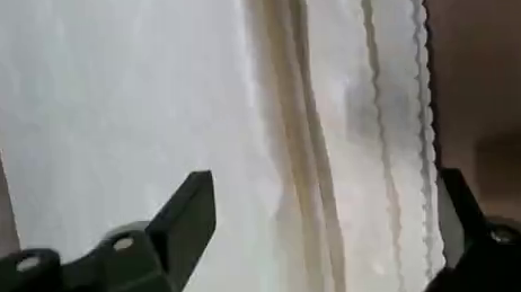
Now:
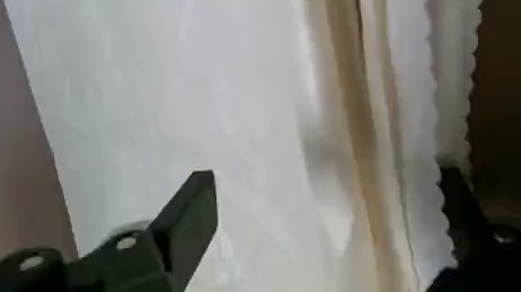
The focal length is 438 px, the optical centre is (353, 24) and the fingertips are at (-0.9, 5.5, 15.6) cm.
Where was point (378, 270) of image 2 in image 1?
[304, 234]
